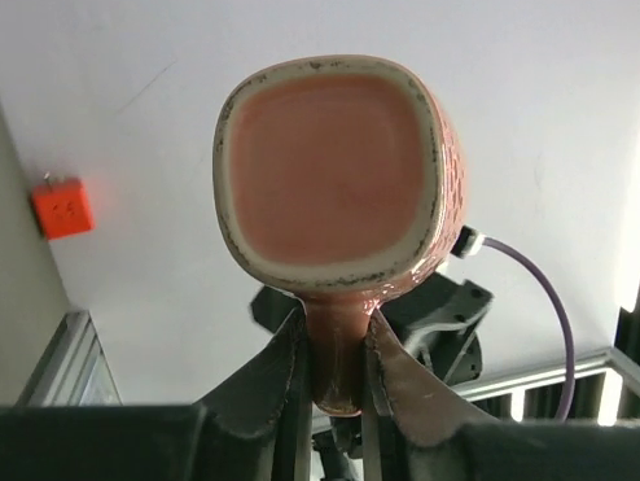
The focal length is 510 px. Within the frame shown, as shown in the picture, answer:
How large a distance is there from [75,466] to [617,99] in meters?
0.914

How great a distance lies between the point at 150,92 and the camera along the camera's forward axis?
65.8 centimetres

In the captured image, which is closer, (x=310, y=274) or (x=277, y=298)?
(x=310, y=274)

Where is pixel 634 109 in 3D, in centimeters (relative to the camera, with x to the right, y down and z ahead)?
(49.8, -20.7, 78.6)

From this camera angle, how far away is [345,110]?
0.089 metres

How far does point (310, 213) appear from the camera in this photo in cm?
9.1

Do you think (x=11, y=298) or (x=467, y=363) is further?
(x=11, y=298)

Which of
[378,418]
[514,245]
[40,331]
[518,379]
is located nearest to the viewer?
[378,418]

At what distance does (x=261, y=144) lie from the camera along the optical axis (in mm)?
91

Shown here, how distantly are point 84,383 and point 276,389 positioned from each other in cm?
70.9

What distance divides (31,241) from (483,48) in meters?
0.651

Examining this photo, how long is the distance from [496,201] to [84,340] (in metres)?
0.655

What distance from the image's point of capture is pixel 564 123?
772mm

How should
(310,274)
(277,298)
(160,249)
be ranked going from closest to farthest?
(310,274)
(277,298)
(160,249)

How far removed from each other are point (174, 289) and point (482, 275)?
497 mm

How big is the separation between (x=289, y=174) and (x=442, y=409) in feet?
0.154

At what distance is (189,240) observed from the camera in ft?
2.426

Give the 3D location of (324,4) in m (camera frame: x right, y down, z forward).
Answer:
(0.006, -0.303, 0.654)

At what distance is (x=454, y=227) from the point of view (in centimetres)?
10.4

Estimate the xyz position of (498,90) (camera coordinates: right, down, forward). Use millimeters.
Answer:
(260, -219, 733)

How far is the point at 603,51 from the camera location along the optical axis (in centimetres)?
74.1

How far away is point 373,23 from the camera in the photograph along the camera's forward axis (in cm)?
67.2

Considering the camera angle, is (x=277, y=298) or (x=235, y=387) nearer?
(x=235, y=387)
